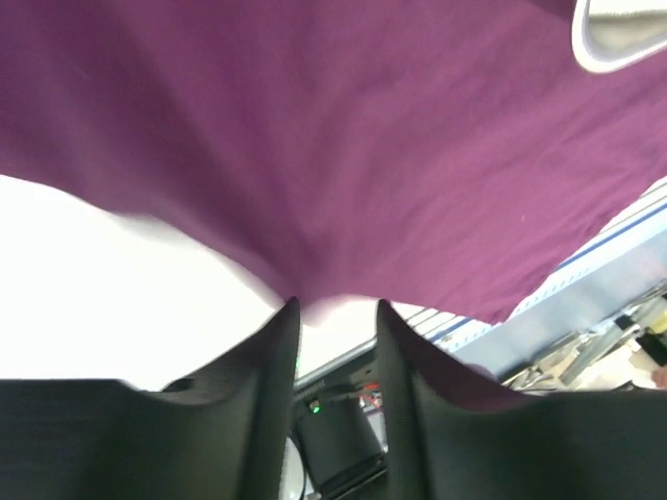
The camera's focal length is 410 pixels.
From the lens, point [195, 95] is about 4.7 inches away.
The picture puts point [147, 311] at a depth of 7.1 inches.
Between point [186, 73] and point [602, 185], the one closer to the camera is point [186, 73].
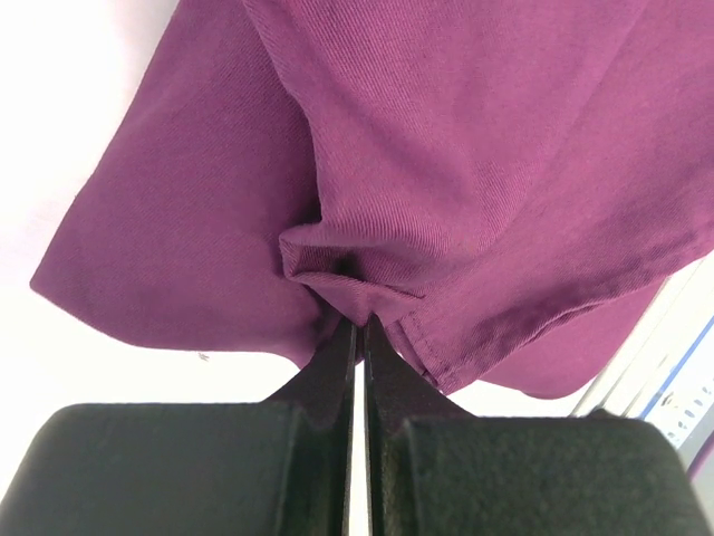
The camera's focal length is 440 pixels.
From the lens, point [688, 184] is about 6.9 inches away.
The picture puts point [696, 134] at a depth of 6.7 inches.
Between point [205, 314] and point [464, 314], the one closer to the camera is point [205, 314].
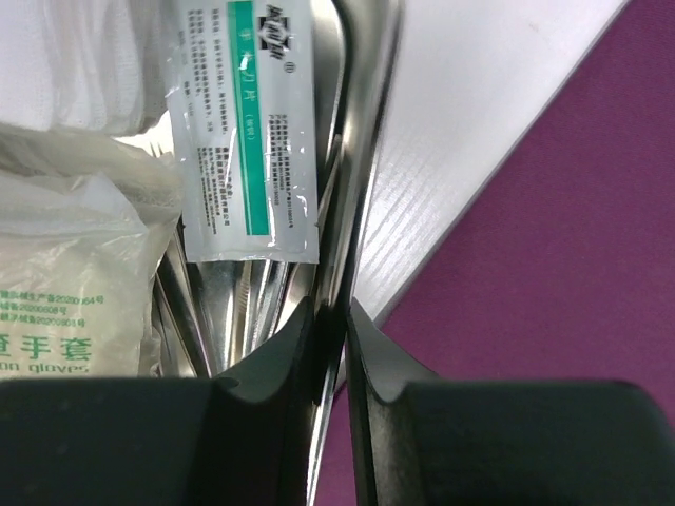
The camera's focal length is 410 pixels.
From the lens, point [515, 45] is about 5.5 inches away.
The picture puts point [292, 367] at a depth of 3.3 inches.
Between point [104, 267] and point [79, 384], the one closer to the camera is point [79, 384].
